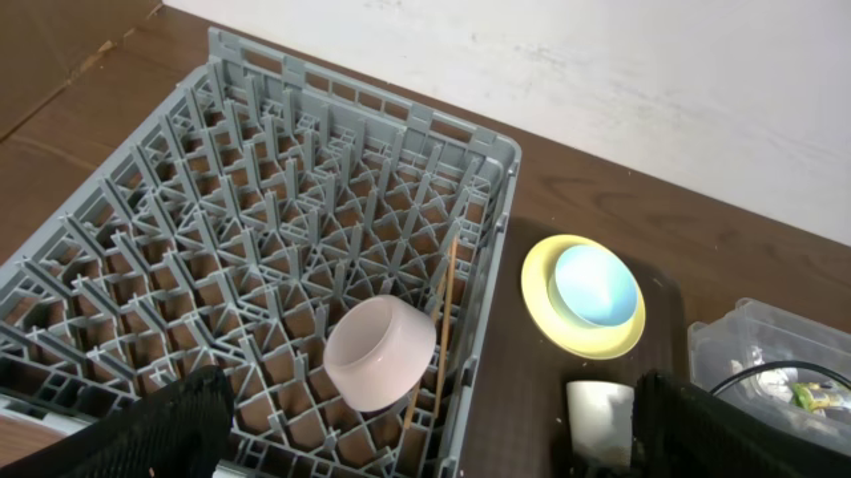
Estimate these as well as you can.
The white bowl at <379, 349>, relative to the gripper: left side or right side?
left

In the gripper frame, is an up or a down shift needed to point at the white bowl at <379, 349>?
down

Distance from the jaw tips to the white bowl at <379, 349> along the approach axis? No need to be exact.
approximately 239 mm

